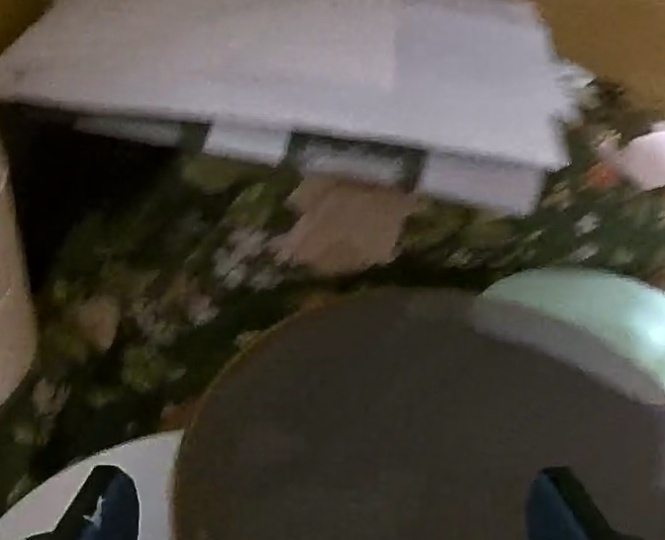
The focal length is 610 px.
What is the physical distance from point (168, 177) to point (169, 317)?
0.217 ft

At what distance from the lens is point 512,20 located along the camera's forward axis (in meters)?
0.24

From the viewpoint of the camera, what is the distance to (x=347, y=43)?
0.21 meters

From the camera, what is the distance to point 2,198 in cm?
13.9

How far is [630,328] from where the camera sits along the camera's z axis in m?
0.31

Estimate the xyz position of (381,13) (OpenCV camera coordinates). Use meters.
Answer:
(0.020, -0.105, 0.231)

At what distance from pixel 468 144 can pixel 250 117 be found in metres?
0.07

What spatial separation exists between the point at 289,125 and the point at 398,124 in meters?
0.03

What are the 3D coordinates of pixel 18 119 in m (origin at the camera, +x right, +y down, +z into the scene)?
(-0.121, -0.060, 0.207)

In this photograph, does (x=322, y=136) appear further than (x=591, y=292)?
No

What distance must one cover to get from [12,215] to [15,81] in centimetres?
7.6

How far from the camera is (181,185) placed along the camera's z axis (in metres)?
0.24

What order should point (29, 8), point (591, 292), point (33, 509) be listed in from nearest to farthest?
point (33, 509), point (29, 8), point (591, 292)

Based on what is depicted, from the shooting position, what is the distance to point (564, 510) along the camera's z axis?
0.291ft

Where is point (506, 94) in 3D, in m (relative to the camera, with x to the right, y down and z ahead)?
(0.061, -0.063, 0.202)

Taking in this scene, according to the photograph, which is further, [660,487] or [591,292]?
[591,292]

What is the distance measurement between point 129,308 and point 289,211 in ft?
0.27

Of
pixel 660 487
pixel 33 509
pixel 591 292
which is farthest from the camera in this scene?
pixel 591 292

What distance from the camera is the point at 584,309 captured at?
0.31 meters

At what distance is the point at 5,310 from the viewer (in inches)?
5.62

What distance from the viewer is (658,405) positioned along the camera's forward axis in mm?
209

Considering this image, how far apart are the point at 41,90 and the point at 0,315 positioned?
0.09 meters
